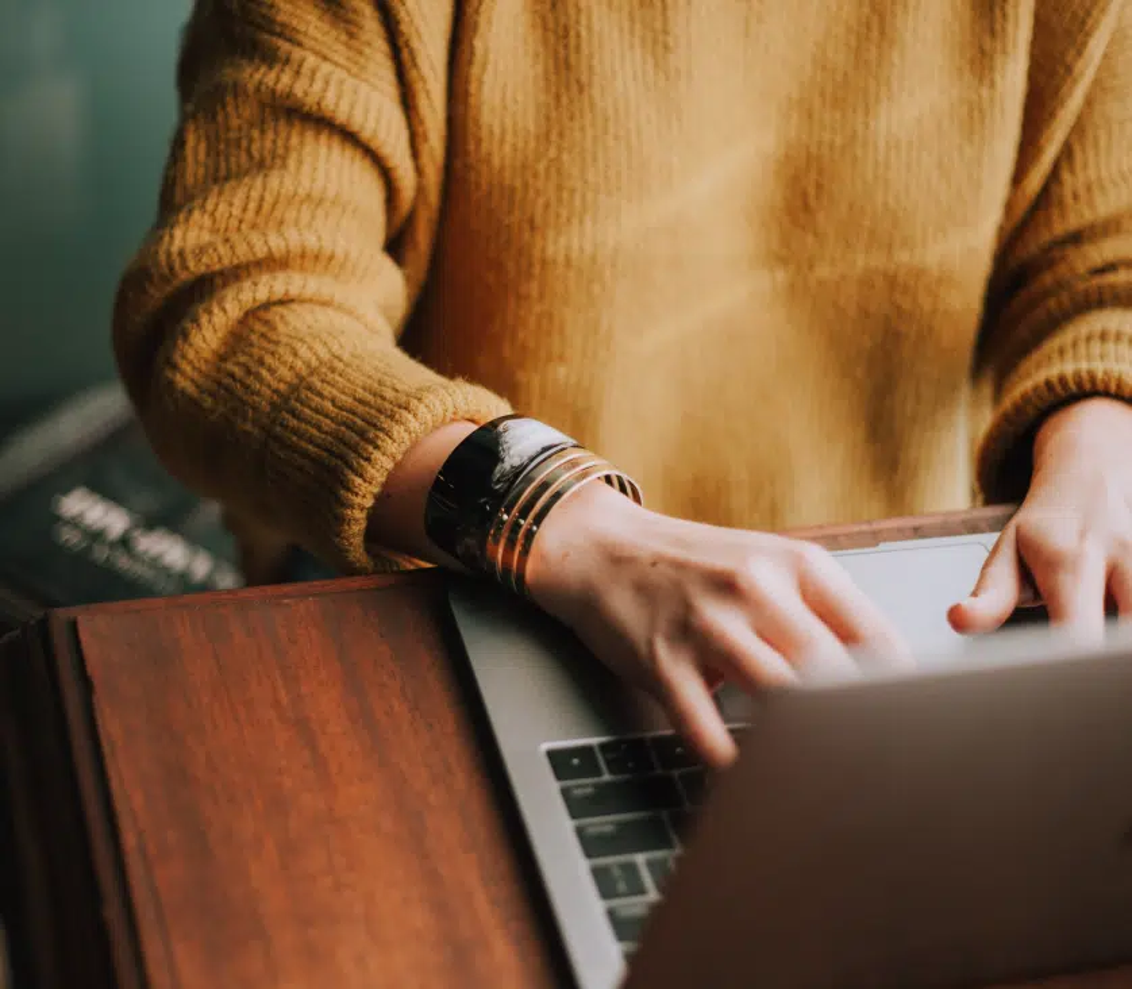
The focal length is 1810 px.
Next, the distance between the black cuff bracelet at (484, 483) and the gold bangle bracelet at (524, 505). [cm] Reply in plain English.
Measured in 3D, the distance from the black cuff bracelet at (484, 483) to the gold bangle bracelet at (524, 505) is 2.2 cm.
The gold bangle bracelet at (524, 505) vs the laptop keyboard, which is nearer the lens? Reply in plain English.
Checking the gold bangle bracelet at (524, 505) against the laptop keyboard, the one with less depth is the laptop keyboard.
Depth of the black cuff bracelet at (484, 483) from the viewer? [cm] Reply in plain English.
In this image, the depth of the black cuff bracelet at (484, 483) is roughly 74.0 cm.
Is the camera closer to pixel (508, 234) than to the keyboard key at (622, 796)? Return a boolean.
False
